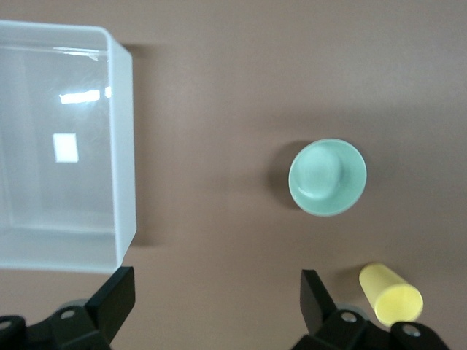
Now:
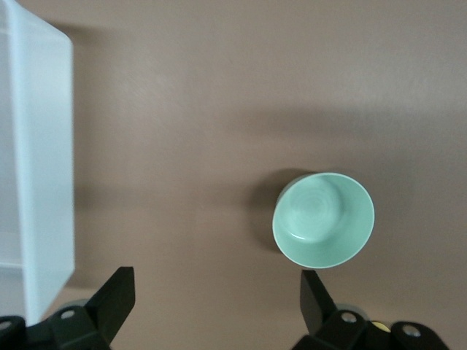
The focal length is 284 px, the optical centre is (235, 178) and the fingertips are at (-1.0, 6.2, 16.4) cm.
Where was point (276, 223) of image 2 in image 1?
[291, 183]
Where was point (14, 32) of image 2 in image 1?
[109, 55]
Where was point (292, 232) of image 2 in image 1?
[304, 191]
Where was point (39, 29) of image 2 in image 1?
[117, 49]
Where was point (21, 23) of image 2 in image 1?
[112, 46]
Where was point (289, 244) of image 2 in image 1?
[302, 198]
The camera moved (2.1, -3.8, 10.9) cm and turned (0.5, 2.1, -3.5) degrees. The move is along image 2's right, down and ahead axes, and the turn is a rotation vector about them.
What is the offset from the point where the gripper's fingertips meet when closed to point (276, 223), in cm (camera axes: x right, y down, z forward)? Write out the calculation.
Same point in image 1: (291, 183)
Lens distortion: small
Without the rotation = (291, 183) rotated by (-0.5, -2.1, 3.5) degrees = (280, 189)
Parallax in y = 189 - 223 = -34 px
Pixels from centre = 189 - 178 = 11 px
Depth = (focal length * move down - pixels from centre * move ahead) / parallax = (284 * (-3.8) - 11 * 10.9) / (-34) = (-1079.2 - 119.9) / (-34) = -1199.1 / (-34) = 35.3 cm
Right of the camera = (x - centre x) * depth / focal length = (276 - 235) * 35.3 / 284 = 5.1 cm
Down from the camera = (y - centre y) * depth / focal length = (223 - 178) * 35.3 / 284 = 5.6 cm
Offset = (right, down, depth) - fingertips = (5.1, 5.6, 35.3) - (-1.0, 6.2, 16.4) = (6.1, -0.6, 18.9) cm
Between the fingers? no
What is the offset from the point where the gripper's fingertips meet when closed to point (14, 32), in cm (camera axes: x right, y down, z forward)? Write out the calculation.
Same point in image 1: (109, 55)
Lens distortion: small
Without the rotation = (109, 55) rotated by (-0.5, -2.1, 3.5) degrees = (105, 48)
Parallax in x = 105 - 14 = 91 px
Pixels from centre = 105 - 235 = -130 px
Depth = (focal length * move right - pixels from centre * move ahead) / parallax = (284 * 2.1 - (-130) * 10.9) / 91 = (596.4 - (-1417)) / 91 = 2013.4 / 91 = 22.1 cm
Right of the camera ≈ -17.4 cm
Down from the camera ≈ -11.4 cm
Offset = (right, down, depth) - fingertips = (-17.4, -11.4, 22.1) - (-1.0, 6.2, 16.4) = (-16.4, -17.6, 5.7) cm
Between the fingers? no
